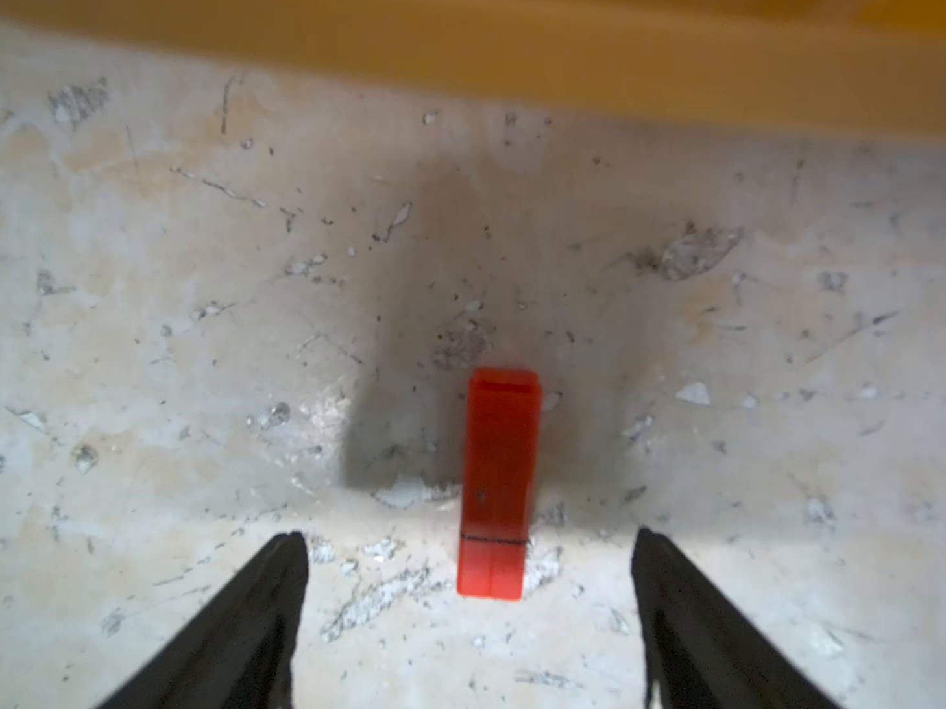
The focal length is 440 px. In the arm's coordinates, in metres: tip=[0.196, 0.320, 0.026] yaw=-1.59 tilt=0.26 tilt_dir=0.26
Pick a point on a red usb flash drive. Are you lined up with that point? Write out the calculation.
Red usb flash drive: at (503, 399)
Going straight down, the gripper lands at: (454, 528)
Offset right in the picture ≈ 0.010 m
Offset up in the picture ≈ 0.031 m
Picture right, in the arm's axes = (cos(yaw), sin(yaw)) = (cos(-1.59), sin(-1.59)) = (-0.019, -1.000)
Picture up, in the arm's axes = (-sin(yaw), cos(yaw)) = (1.000, -0.019)
Move = offset right · picture right + offset up · picture up = 0.010 · (-0.019, -1.000) + 0.031 · (1.000, -0.019) = (0.031, -0.011) m
New position = tip + move = (0.196, 0.320) + (0.031, -0.011) = (0.227, 0.309) m
Length of the move = √(0.031² + (-0.011)²) = 0.033 m
Lined up (within 0.02 m)? 0.033 ≥ 0.02, so no
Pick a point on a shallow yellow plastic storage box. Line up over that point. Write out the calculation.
Shallow yellow plastic storage box: at (875, 61)
Going straight down, the gripper lands at: (454, 528)
Offset right in the picture ≈ 0.081 m
Offset up in the picture ≈ 0.098 m
Picture right, in the arm's axes = (cos(yaw), sin(yaw)) = (cos(-1.59), sin(-1.59)) = (-0.019, -1.000)
Picture up, in the arm's axes = (-sin(yaw), cos(yaw)) = (1.000, -0.019)
Move = offset right · picture right + offset up · picture up = 0.081 · (-0.019, -1.000) + 0.098 · (1.000, -0.019) = (0.096, -0.083) m
New position = tip + move = (0.196, 0.320) + (0.096, -0.083) = (0.292, 0.237) m
Length of the move = √(0.096² + (-0.083)²) = 0.127 m
Lined up already (within 0.02 m)? 0.127 ≥ 0.02, so no
